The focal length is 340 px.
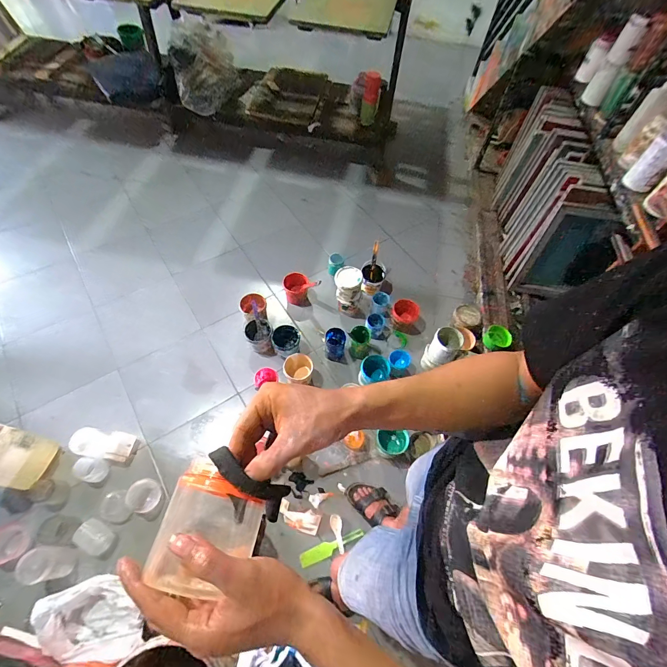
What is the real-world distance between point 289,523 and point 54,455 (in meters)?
0.879

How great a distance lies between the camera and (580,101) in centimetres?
132.8

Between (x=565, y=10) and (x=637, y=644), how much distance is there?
1.868 meters

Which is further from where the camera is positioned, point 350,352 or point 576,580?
point 350,352

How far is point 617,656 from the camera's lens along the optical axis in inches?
6.25

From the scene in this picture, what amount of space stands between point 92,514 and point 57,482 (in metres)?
0.163

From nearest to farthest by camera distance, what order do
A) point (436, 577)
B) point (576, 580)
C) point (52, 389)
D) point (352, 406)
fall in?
point (576, 580), point (352, 406), point (436, 577), point (52, 389)

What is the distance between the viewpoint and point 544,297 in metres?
1.594

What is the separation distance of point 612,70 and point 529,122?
37.5cm

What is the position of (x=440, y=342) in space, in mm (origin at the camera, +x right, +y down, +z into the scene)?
(446, 35, 1395)

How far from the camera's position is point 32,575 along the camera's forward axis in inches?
43.31

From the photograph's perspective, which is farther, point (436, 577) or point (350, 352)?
point (350, 352)

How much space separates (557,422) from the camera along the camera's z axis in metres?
0.277

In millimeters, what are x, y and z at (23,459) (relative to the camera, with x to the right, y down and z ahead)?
(-1062, 430, 1149)

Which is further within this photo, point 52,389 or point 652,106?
point 52,389

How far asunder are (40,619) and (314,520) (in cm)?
85.7

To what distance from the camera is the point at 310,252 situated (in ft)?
5.903

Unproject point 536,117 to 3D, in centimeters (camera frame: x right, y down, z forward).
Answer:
(91.3, -97.4, 151.3)

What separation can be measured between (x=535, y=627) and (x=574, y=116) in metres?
1.770

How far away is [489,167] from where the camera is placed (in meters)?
1.645

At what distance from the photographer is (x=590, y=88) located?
127.8cm

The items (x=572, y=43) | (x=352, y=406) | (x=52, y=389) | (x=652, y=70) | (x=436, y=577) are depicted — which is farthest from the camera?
(x=52, y=389)

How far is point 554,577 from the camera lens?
20.6 centimetres
